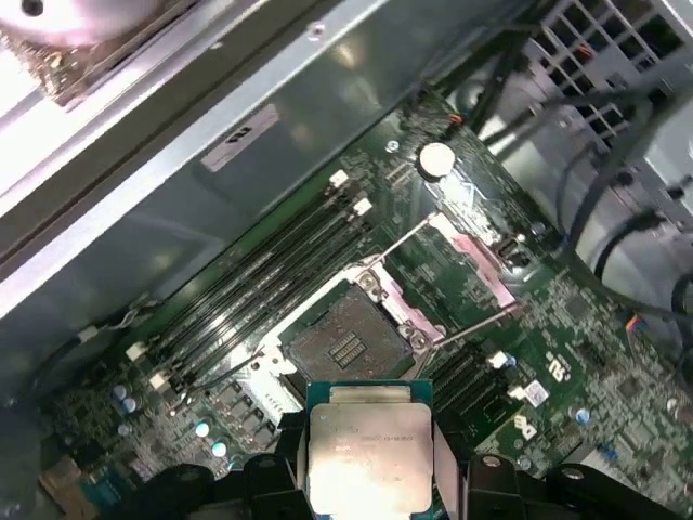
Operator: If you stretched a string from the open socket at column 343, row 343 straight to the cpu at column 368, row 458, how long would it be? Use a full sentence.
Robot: The segment joining the open socket at column 343, row 343 and the cpu at column 368, row 458 has a length of 4.3 inches.
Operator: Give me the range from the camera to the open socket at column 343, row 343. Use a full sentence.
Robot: From the viewpoint of this photo, the open socket at column 343, row 343 is 10.0 inches away.
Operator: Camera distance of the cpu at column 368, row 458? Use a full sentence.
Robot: The range from the camera to the cpu at column 368, row 458 is 5.7 inches.
